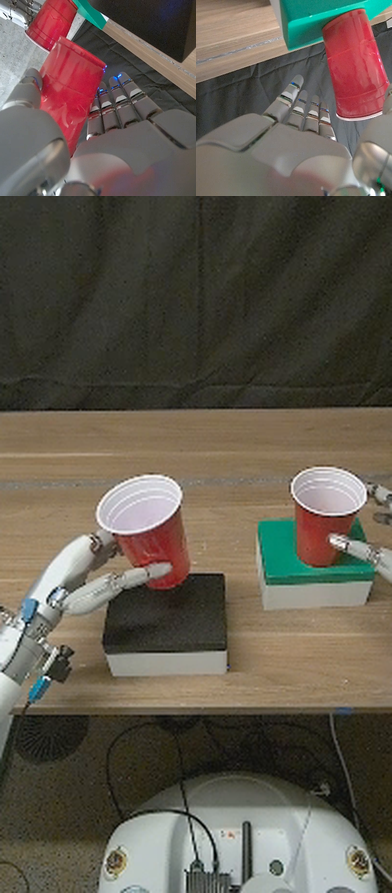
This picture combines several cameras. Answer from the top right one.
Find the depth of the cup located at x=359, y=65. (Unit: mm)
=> approx. 138 millimetres
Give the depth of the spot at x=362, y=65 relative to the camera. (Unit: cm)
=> approx. 13.7 centimetres
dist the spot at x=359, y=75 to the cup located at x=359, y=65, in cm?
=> approx. 1.2 centimetres
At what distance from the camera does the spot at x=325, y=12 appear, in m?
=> approx. 0.120 metres
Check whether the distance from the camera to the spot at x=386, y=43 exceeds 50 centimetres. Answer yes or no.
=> yes
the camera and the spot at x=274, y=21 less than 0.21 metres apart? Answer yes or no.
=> no
